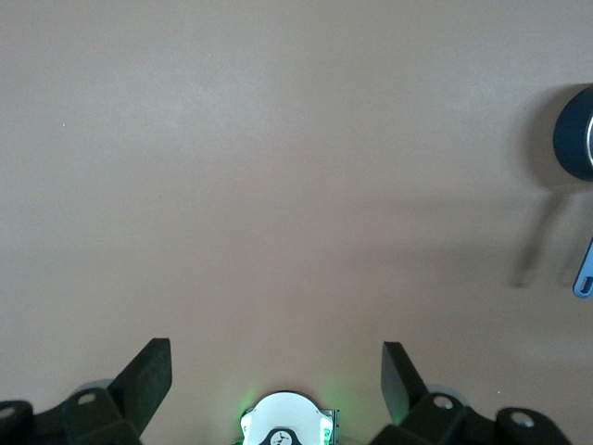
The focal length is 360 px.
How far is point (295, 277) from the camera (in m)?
0.67
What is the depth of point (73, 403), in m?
0.10
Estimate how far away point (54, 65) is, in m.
0.60
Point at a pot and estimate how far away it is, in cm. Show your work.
Location: (576, 133)
Edges: (572, 97), (572, 175)
Size in pixels = 175 - 97 = 78 px
Actual size ≈ 12.3 cm
Distance from the camera = focal length × actual size / size in pixels = 360 × 12.3 / 78 = 56.8 cm
